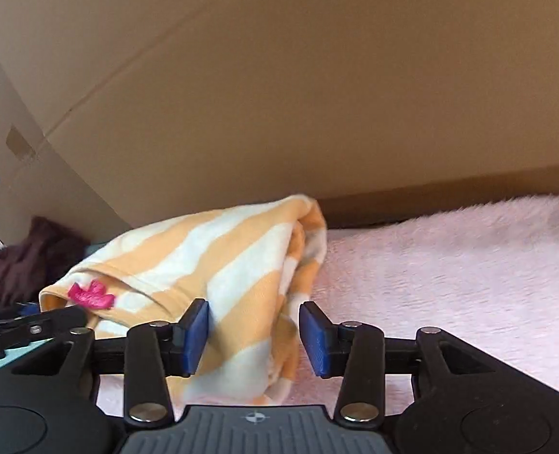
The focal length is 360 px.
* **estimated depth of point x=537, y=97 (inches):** 5.4
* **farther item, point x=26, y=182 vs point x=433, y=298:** point x=26, y=182
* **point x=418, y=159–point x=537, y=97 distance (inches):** 3.2
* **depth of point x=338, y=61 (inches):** 6.6
